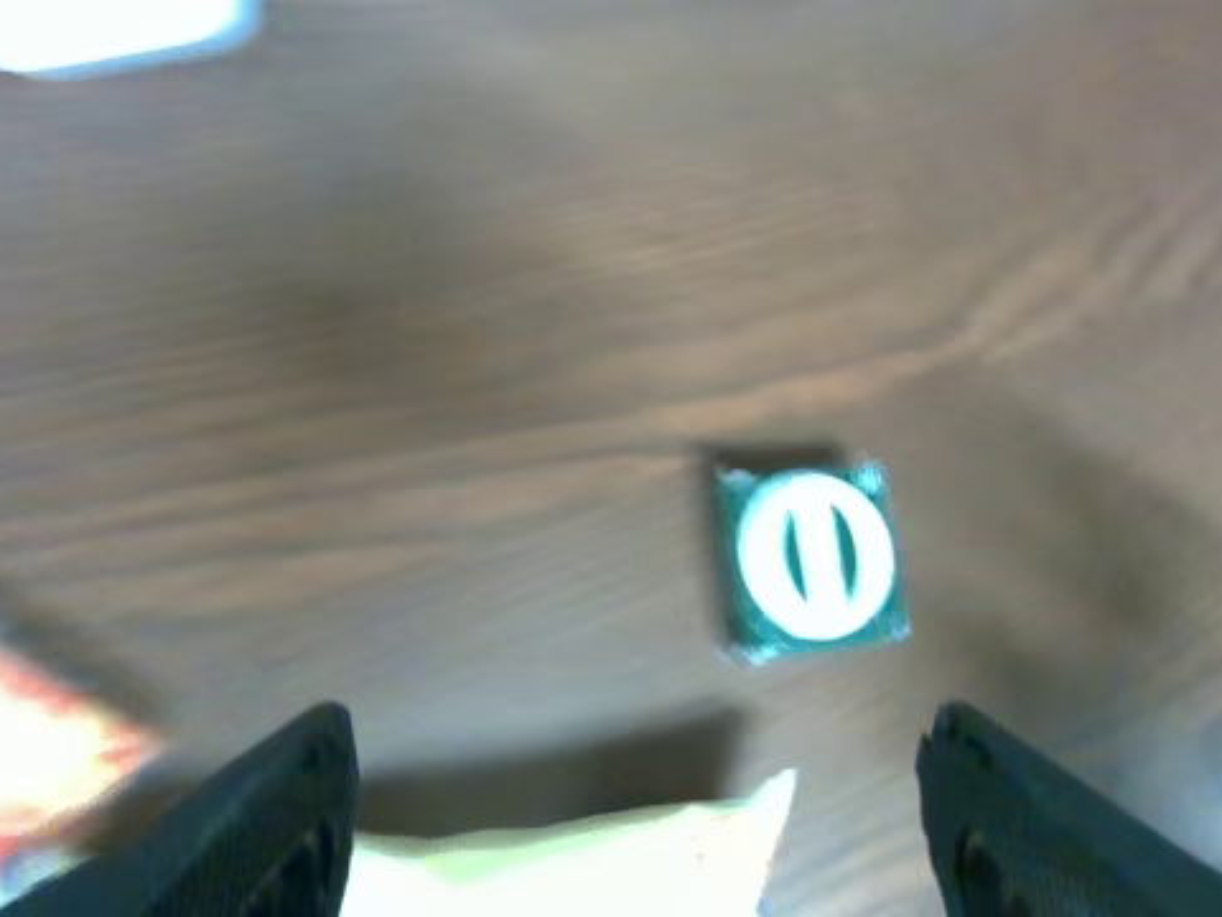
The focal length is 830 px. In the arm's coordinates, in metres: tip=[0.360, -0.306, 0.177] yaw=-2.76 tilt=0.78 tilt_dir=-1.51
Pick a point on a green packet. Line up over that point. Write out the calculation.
Green packet: pixel (670, 862)
Where the gripper would land: (452, 710)
Offset right in the image ≈ 0.058 m
Offset up in the image ≈ -0.040 m
Image right, in the arm's axes = (cos(yaw), sin(yaw)) = (cos(-2.76), sin(-2.76)) = (-0.928, -0.372)
Image up, in the arm's axes = (-sin(yaw), cos(yaw)) = (0.372, -0.928)
Move = offset right * image right + offset up * image up = 0.058 * (-0.928, -0.372) + (-0.040) * (0.372, -0.928) = (-0.069, 0.016) m
Goal = tip + move = (0.360, -0.306) + (-0.069, 0.016) = (0.291, -0.290) m
Distance to move = sqrt((-0.069)^2 + 0.016^2) = 0.071 m
Lined up to begin with (within 0.02 m)? 0.071 >= 0.02, so no
